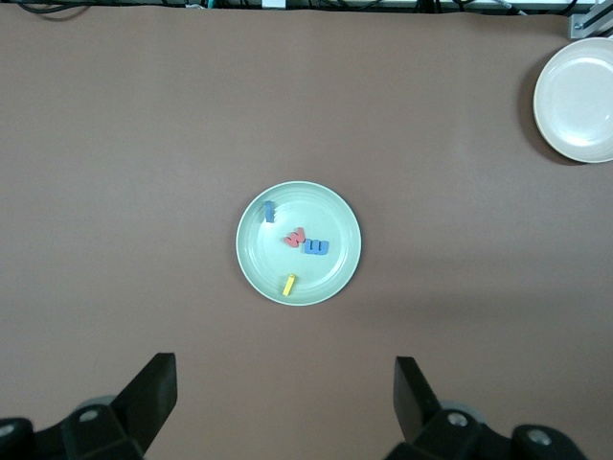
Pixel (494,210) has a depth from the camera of 24 in.
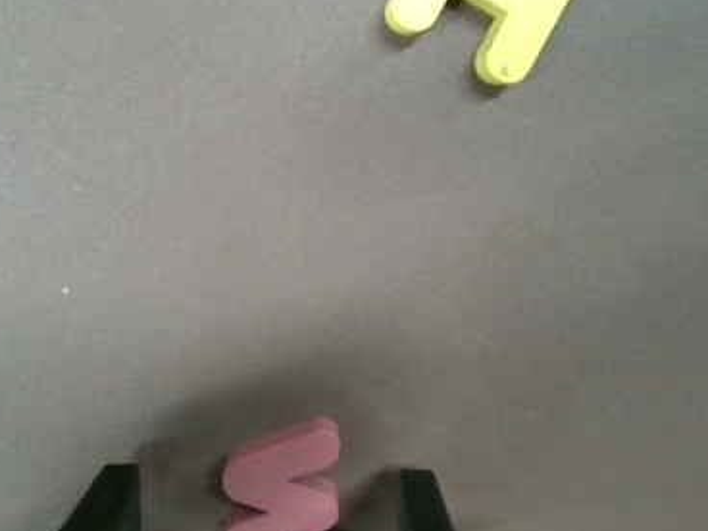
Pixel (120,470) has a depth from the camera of 6 in.
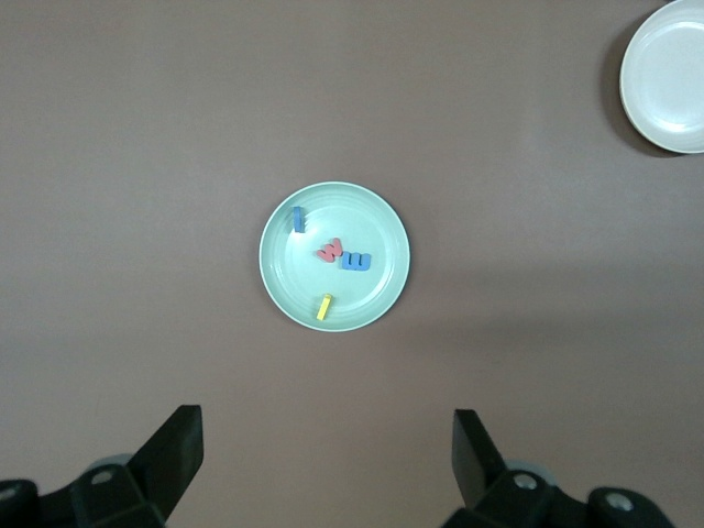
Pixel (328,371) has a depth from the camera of 24 in.
